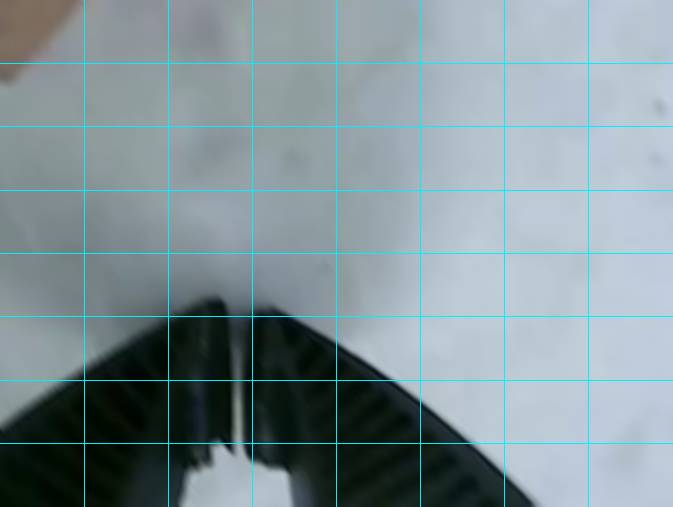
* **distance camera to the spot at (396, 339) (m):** 0.120
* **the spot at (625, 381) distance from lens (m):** 0.124
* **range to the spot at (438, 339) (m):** 0.120
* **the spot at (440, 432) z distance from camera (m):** 0.100
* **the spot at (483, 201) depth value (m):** 0.112
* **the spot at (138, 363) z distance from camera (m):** 0.108
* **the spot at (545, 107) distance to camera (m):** 0.108
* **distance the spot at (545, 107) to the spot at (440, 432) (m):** 0.036
